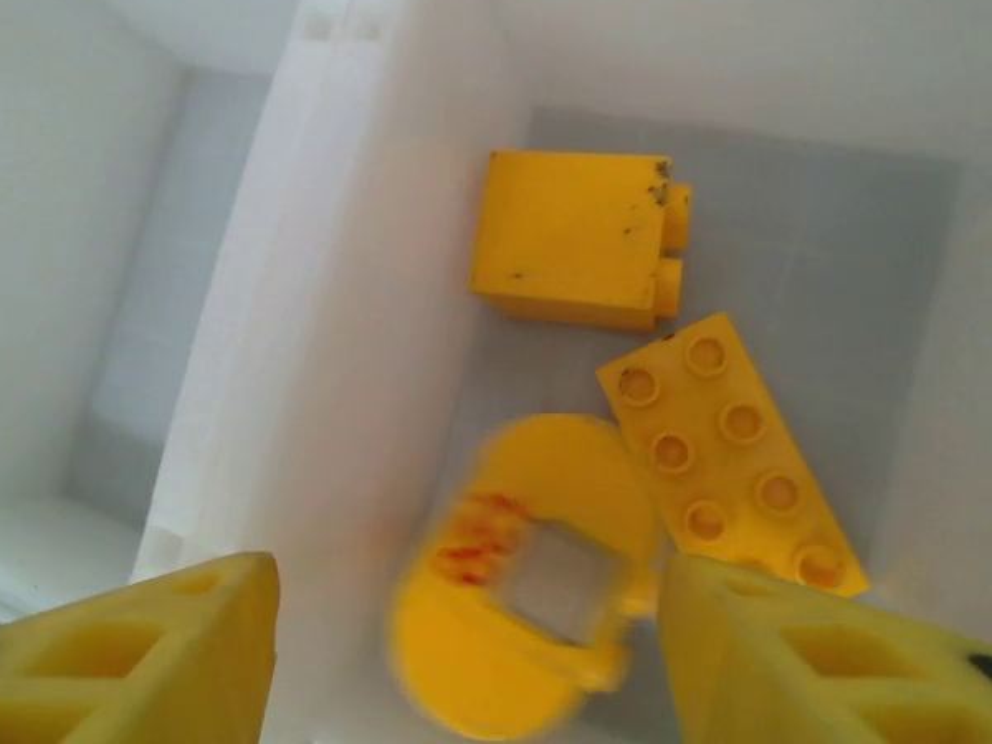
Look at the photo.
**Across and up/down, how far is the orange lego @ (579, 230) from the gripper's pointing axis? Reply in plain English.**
The gripper should go 22 millimetres to the right and 35 millimetres up.

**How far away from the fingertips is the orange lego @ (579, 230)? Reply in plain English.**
Distance from the fingertips to the orange lego @ (579, 230): 74 millimetres.

